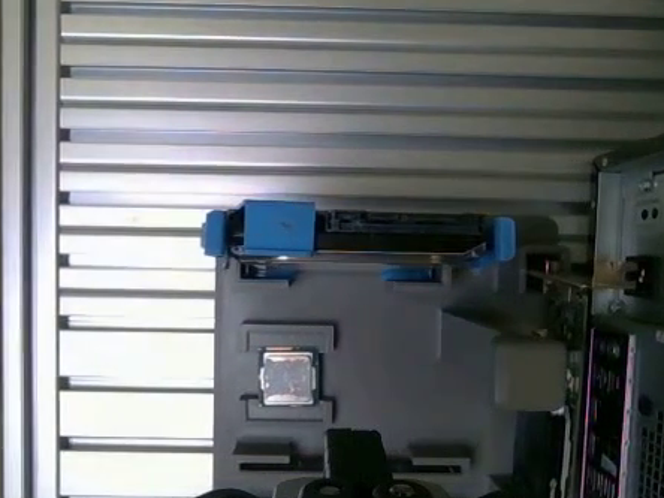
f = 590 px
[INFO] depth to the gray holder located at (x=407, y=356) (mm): 371
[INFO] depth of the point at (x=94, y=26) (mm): 375
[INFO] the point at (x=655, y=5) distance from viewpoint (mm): 391
